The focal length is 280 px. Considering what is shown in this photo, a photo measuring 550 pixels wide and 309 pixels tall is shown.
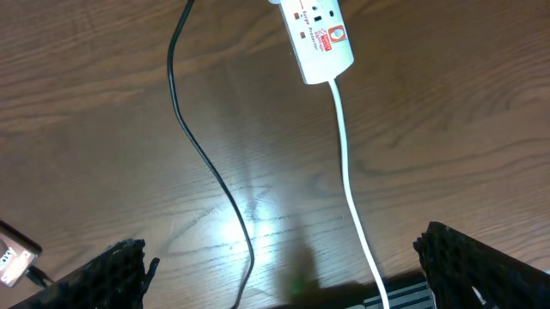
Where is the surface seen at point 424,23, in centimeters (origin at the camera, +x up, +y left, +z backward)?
(16.6, -19.4, -35.4)

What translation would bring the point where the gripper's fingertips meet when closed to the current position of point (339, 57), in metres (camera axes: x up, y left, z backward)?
(0.150, -0.080, -0.238)

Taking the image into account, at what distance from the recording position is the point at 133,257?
0.091 meters

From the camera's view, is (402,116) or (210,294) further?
(210,294)

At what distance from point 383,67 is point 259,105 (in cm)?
16.9

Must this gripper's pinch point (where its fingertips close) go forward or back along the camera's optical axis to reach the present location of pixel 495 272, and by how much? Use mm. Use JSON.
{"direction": "back", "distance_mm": 31}

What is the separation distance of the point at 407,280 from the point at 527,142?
0.868 feet

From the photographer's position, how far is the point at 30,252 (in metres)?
0.395

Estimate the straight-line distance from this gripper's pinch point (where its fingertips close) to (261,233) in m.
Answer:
0.326

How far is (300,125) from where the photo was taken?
37.6 centimetres

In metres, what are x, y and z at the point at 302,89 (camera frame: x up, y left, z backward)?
(0.083, -0.039, -0.366)

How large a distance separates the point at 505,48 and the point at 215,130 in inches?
15.65

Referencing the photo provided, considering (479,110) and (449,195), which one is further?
(449,195)

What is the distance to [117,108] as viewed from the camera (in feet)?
1.194

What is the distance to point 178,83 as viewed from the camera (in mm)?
359

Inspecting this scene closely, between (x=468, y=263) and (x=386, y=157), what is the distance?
0.338m

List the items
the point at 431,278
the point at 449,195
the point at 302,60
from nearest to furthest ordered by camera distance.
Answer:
the point at 431,278, the point at 302,60, the point at 449,195

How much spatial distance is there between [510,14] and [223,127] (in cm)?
39.6

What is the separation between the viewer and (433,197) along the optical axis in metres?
0.405

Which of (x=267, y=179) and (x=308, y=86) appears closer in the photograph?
(x=308, y=86)

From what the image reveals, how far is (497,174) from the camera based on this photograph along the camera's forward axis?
1.310 feet

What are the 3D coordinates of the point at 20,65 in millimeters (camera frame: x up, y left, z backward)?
(111, 319, -349)

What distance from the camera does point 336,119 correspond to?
0.376 meters

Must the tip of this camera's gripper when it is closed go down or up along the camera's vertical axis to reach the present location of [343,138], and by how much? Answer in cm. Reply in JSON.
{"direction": "up", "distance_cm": 5.4}

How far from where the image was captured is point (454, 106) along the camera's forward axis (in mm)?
377

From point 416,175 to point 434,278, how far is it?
35.3 centimetres

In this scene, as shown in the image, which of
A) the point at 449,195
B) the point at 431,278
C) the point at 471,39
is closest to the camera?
the point at 431,278
